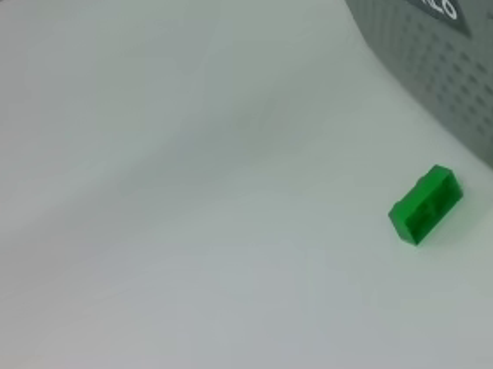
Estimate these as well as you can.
**Question:** How long is the green block seen at (434, 194) in reality?
**Answer:** 0.032 meters

**Question:** Set the gripper width for the green block seen at (434, 194): how wide is it?
**Answer:** 0.018 meters

**Question:** How far is the green block seen at (434, 194) from me, looking through this camera?
**Answer:** 0.428 meters

